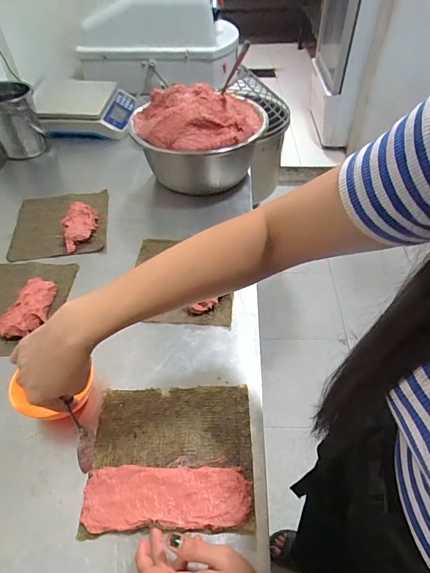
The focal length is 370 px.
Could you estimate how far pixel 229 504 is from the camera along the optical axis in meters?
0.391

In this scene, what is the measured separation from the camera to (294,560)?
927 millimetres

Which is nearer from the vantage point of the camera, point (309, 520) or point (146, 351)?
point (146, 351)

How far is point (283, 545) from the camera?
967 millimetres

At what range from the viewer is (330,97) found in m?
2.136

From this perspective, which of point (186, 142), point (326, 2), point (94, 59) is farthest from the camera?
point (326, 2)

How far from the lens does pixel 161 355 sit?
0.551 meters

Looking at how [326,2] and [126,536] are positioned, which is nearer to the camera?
[126,536]

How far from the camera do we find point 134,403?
0.494 m

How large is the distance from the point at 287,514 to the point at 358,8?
2214 mm

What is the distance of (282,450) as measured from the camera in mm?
1216

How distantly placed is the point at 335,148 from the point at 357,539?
2.085 metres

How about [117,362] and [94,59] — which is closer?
[117,362]

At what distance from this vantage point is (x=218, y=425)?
466 millimetres

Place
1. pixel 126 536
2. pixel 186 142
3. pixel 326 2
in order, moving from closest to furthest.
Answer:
1. pixel 126 536
2. pixel 186 142
3. pixel 326 2

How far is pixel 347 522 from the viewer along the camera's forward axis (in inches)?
37.82

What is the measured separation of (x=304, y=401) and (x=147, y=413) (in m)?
0.974

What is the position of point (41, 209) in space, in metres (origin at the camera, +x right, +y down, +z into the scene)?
(-0.372, -0.158, 0.818)

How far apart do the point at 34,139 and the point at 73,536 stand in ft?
3.017

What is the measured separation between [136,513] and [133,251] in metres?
0.466

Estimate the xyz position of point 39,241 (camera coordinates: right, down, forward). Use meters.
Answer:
(-0.344, -0.082, 0.739)

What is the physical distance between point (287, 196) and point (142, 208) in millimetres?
524

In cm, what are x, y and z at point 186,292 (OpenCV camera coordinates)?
(-2.8, 0.8, 35.3)
